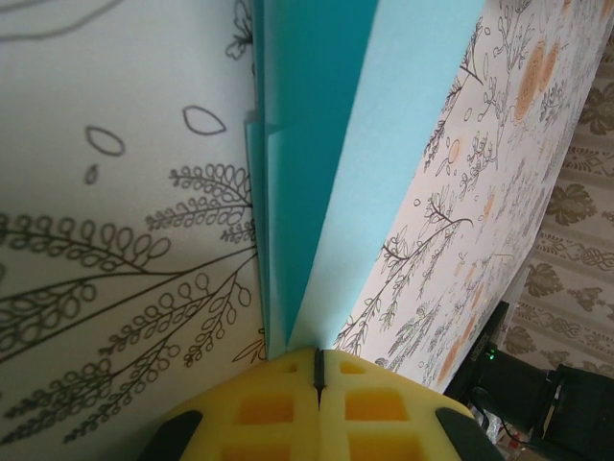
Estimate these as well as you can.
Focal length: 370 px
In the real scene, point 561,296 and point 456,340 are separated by 18 in, point to point.
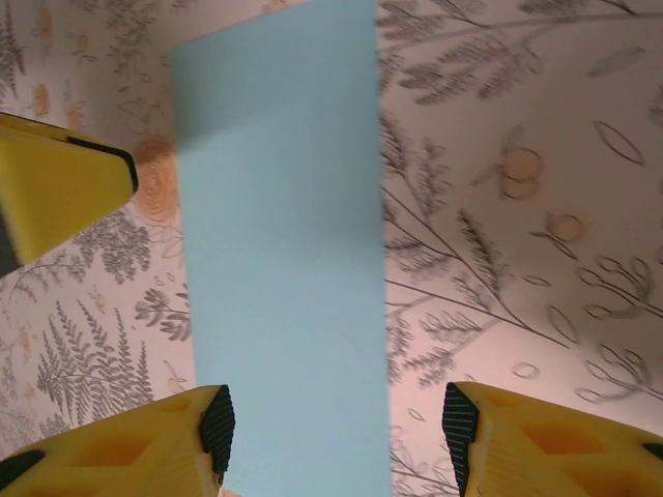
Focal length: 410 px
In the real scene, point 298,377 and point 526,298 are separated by 4 in, point to point.
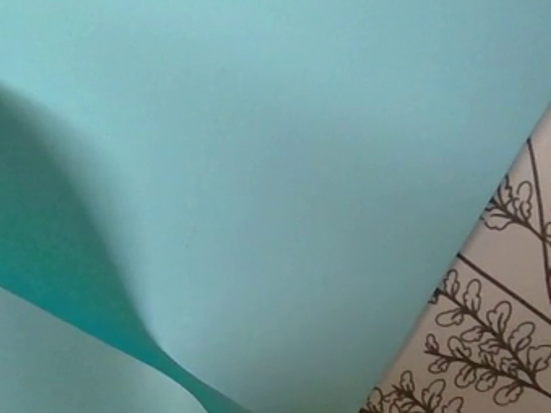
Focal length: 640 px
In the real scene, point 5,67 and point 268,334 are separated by 2 in, point to point.
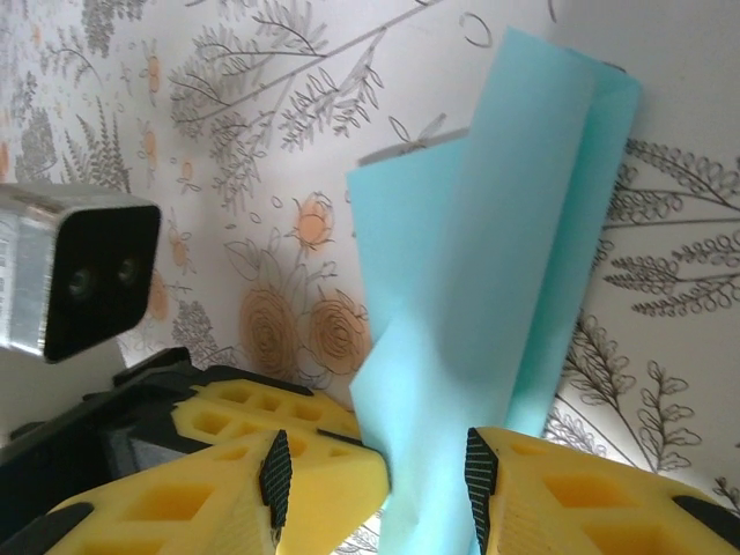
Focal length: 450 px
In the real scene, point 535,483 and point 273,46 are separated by 6 in, point to point.
